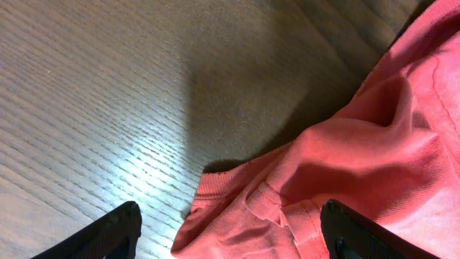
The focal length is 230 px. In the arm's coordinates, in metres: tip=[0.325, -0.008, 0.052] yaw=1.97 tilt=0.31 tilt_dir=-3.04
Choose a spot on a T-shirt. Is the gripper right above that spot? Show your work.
T-shirt: at (372, 159)
Where the gripper would land: (221, 165)
Gap right in the picture ~ 0.091 m
Gap up in the picture ~ 0.009 m
Picture right, in the arm's axes = (cos(yaw), sin(yaw)) = (cos(1.97), sin(1.97)) = (-0.389, 0.921)
Picture up, in the arm's axes = (-sin(yaw), cos(yaw)) = (-0.921, -0.389)
Move = gap right * picture right + gap up * picture up = 0.091 * (-0.389, 0.921) + 0.009 * (-0.921, -0.389) = (-0.044, 0.080) m
Goal = tip + move = (0.325, -0.008) + (-0.044, 0.080) = (0.281, 0.072) m
Distance to move = sqrt((-0.044)**2 + 0.080**2) = 0.091 m
Lined up (within 0.02 m)? 0.091 >= 0.02, so no
